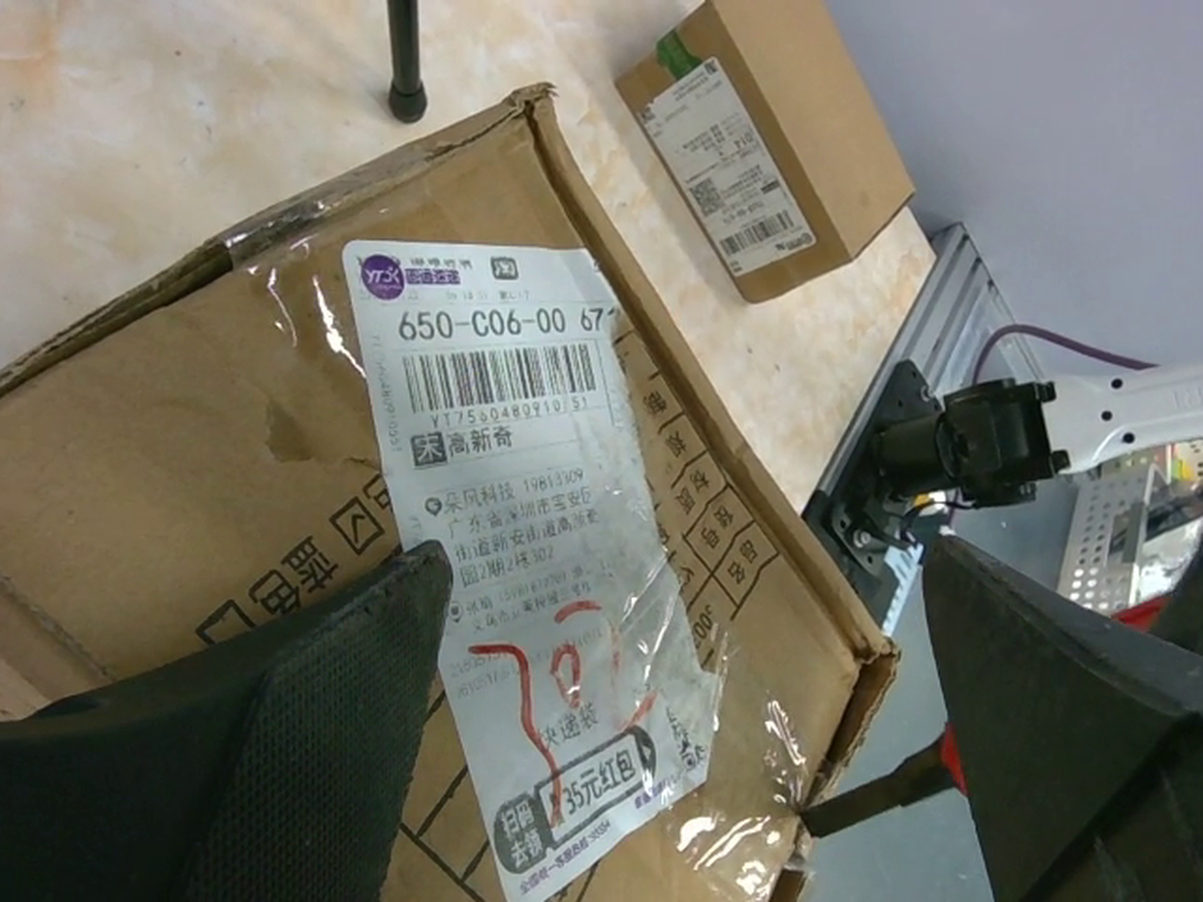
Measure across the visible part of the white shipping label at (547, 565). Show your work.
Actual size ≈ 12.5 cm
Opposite edges: (461, 245), (620, 837)
Size in pixels = √((620 − 461)² + (837 − 245)²) = 613 px
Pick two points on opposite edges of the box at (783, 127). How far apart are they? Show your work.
Actual size ≈ 14.3 cm
Opposite edges: (682, 189), (861, 81)
Size in pixels = √((861 − 682)² + (189 − 81)²) = 209 px
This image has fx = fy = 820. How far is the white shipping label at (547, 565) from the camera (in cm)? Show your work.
Distance from the camera = focal length × actual size / size in pixels = 820 × 12.5 / 613 = 16.7 cm
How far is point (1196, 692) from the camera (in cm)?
7.8
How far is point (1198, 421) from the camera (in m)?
0.495
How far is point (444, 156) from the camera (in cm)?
16.8
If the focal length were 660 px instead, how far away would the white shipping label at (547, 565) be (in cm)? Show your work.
Distance from the camera = focal length × actual size / size in pixels = 660 × 12.5 / 613 = 13.5 cm
